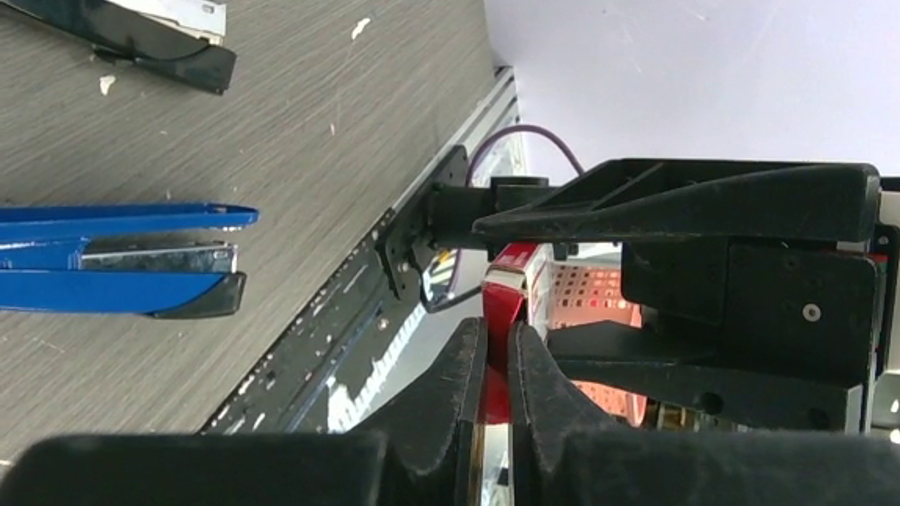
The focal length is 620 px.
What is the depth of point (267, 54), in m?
0.39
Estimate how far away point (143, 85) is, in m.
0.31
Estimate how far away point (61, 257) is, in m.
0.25
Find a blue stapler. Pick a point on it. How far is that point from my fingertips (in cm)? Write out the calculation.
Where the fingertips would meet: at (492, 329), depth ≈ 14.9 cm
Blue stapler: at (116, 257), depth ≈ 27.5 cm
Forward = object depth − fingertip depth = 27.5 − 14.9 = 12.6 cm
Right of the fingertips ≈ -17.2 cm
Down from the fingertips ≈ -1.8 cm
Distance = √(forward² + right² + down²) = √(12.6² + (-17.2)² + (-1.8)²) = 21.4 cm
